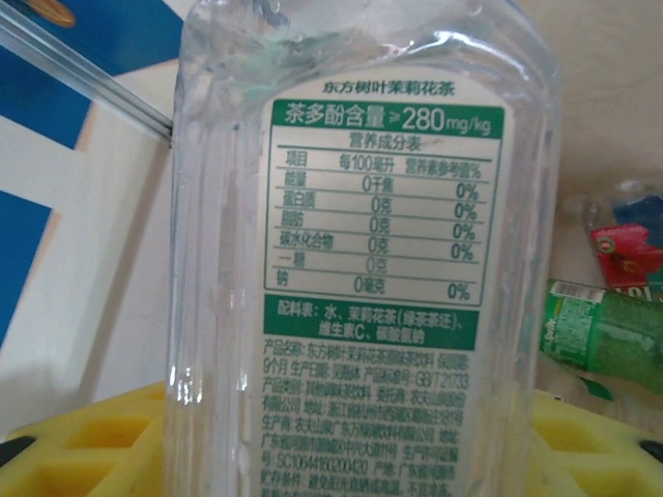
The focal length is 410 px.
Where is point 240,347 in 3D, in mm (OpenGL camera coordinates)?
(-14, -15, -62)

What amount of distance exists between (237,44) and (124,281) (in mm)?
767

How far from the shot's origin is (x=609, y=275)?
0.29 meters

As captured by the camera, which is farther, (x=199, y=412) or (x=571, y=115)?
(x=571, y=115)

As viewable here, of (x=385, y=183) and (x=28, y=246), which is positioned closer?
(x=385, y=183)

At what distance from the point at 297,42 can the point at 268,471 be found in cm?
6.7

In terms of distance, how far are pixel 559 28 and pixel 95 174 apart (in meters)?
0.76

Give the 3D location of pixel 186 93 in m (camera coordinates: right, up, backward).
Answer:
(-0.024, 0.026, -0.067)

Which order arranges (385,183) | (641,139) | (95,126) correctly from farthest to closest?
(95,126)
(641,139)
(385,183)

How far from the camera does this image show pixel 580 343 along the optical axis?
0.27m

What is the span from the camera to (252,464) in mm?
61

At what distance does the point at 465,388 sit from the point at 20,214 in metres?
0.78

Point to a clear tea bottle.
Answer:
[363,259]

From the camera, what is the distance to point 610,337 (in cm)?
26.7

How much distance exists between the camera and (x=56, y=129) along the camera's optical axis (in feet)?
2.22

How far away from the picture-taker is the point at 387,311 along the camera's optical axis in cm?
6.0

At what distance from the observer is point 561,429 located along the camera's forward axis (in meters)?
0.07

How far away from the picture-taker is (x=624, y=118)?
0.850 ft
